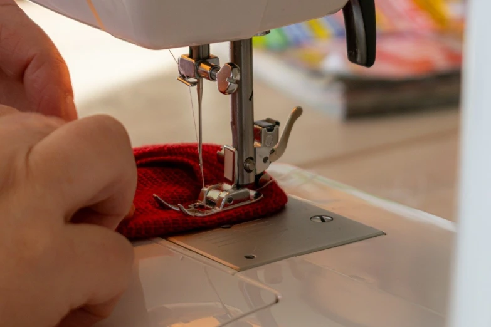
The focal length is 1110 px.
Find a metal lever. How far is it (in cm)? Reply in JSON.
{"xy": [285, 134], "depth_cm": 35.5}
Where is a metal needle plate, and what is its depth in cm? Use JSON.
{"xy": [277, 237], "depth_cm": 33.0}
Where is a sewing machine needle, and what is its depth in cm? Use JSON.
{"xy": [200, 127], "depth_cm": 33.2}
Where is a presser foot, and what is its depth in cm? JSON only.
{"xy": [215, 200], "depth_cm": 34.2}
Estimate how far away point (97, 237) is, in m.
0.27
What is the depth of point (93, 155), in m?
0.26
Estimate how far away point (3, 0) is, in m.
0.32
